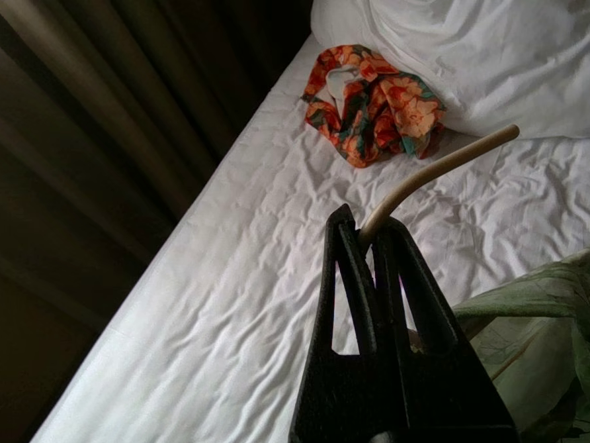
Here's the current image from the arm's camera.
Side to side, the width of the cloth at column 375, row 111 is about 229 millimetres.
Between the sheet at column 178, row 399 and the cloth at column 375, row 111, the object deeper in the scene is the cloth.
